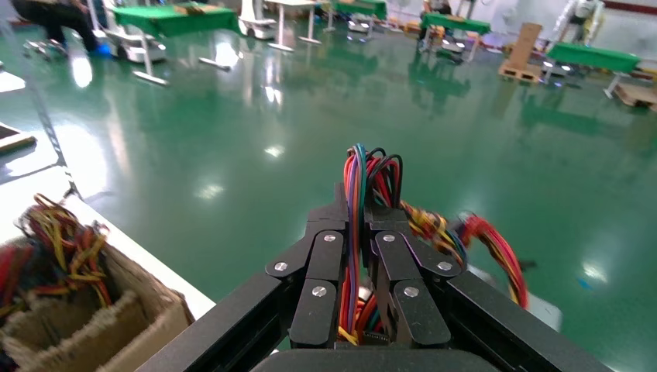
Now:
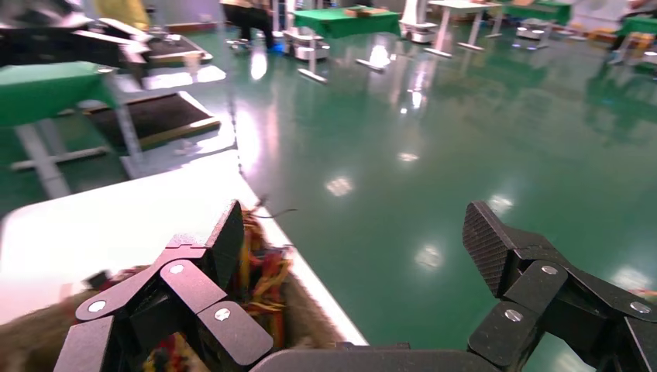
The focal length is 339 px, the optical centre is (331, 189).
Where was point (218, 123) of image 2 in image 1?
[32, 139]
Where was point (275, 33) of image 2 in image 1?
[96, 33]
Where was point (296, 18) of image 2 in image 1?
[117, 15]
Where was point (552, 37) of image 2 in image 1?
[377, 30]
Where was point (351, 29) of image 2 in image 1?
[185, 27]
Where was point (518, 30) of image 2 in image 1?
[349, 24]
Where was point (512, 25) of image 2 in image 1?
[344, 20]
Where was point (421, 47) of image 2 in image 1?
[265, 43]
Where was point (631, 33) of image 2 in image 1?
[430, 26]
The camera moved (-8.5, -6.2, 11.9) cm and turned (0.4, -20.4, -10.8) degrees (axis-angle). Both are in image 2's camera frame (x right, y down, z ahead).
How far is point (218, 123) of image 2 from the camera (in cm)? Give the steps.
Match in image 1: (32, 139)
Lens distortion: small
Corrected for the turn = (32, 139) rotated by (-0.4, 20.4, 10.8) degrees = (211, 116)
Disparity in x = 211 − 218 = -7 px, too small to triangulate
Depth by eye ≈ 181.6 cm
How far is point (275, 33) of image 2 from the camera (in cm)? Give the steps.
Match in image 1: (96, 33)
Lens distortion: small
Corrected for the turn = (96, 33) rotated by (-0.4, 20.4, 10.8) degrees = (271, 32)
Disparity in x = 271 − 275 = -4 px, too small to triangulate
Depth by eye ≈ 471.5 cm
